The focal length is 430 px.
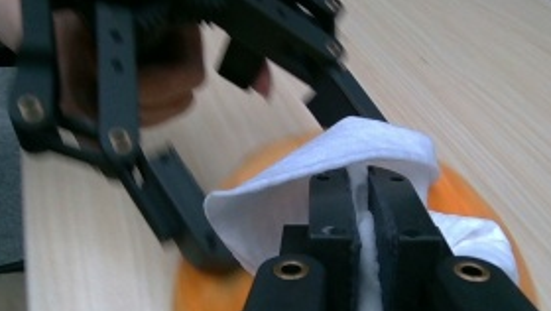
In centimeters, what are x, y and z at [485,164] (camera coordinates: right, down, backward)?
(15.7, 0.7, -30.7)

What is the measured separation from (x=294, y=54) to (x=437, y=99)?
0.237 meters

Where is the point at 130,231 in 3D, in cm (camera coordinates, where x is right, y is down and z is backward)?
(-8.5, 4.5, -25.9)

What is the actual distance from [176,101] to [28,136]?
86 mm

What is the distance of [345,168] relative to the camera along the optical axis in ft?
0.348

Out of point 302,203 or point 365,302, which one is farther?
point 302,203

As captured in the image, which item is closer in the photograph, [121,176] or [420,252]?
[420,252]

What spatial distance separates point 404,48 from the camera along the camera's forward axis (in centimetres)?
42.0

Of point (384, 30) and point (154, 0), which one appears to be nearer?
point (154, 0)

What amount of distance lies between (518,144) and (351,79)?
225mm

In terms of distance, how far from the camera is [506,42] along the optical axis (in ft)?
1.434

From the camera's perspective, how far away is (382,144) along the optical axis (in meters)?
0.115

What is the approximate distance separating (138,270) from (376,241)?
185 millimetres

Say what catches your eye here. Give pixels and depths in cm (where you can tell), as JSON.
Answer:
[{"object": "ball", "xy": [199, 296]}, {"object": "folded white wipe", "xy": [355, 144], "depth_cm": 11.2}]

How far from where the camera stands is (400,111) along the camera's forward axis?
0.348 metres

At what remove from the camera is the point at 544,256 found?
0.250 meters

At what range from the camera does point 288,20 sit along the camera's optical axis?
161mm

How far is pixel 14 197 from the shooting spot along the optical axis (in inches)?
44.10
